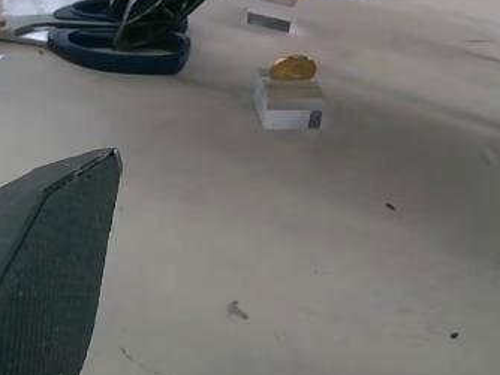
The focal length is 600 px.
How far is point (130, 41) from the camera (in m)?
0.317
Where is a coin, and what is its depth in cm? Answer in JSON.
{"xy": [292, 67], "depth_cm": 28.7}
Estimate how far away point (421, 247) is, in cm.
23.0
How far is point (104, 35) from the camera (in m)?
0.326
